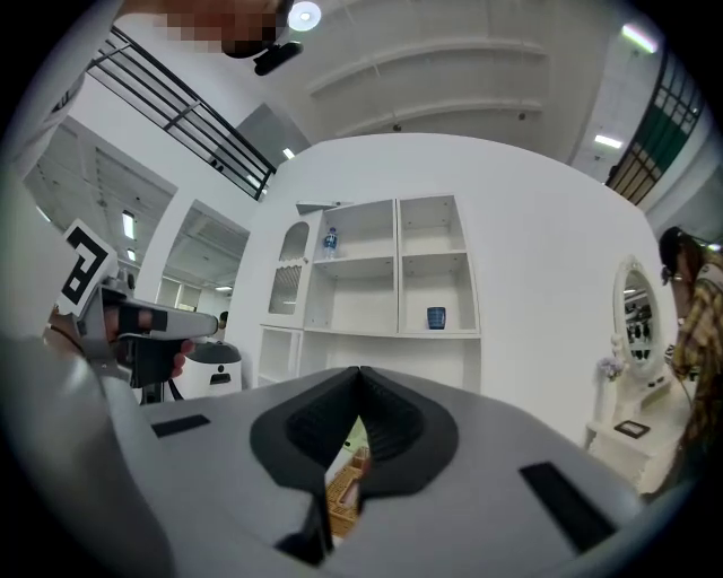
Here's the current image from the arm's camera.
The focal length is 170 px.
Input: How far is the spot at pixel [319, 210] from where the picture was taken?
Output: 88.4 cm.
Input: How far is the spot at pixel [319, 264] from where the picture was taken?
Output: 81.2 cm.
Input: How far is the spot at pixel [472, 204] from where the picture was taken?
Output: 84.6 cm.
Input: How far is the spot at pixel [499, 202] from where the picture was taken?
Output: 78.5 cm.
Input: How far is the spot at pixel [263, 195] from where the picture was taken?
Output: 212.3 cm.
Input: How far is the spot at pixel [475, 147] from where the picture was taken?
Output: 96.4 cm.
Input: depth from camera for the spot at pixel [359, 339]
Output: 90.4 cm.
